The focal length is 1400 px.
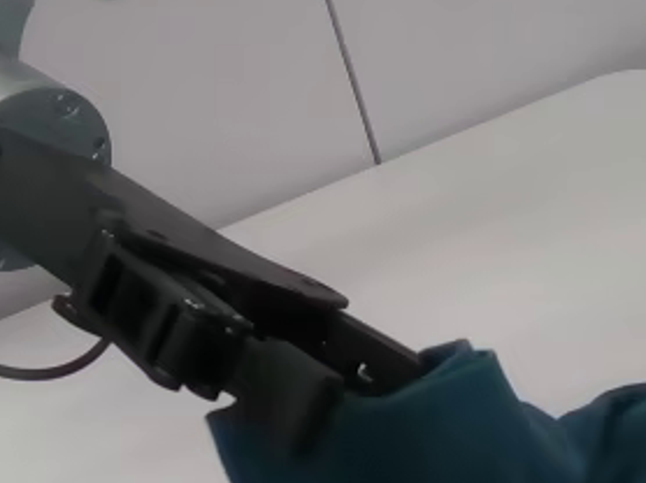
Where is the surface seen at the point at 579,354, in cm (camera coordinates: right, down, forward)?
(10.3, 4.5, 56.8)

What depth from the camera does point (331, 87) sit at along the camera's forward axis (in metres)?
0.858

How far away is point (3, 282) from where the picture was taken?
83.1 cm

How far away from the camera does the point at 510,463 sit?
394mm

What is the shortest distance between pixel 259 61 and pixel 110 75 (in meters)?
0.089

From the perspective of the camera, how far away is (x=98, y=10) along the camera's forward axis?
80.2cm

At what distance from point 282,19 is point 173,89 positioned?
0.077m

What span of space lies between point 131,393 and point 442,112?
31.0 centimetres

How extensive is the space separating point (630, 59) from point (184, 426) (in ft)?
1.431

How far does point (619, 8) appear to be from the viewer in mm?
899

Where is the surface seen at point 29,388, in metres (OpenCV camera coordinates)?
(-0.147, 0.073, 0.715)

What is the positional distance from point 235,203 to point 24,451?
255 mm

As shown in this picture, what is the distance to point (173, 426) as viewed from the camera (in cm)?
62.6

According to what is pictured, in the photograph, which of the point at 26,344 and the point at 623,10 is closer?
the point at 26,344

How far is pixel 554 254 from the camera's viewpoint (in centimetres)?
66.4

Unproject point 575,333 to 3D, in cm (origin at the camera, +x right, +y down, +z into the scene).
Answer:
(10.5, 3.8, 58.6)

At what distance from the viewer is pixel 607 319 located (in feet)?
1.927

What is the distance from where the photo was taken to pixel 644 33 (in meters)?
0.908

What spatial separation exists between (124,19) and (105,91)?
1.71 inches
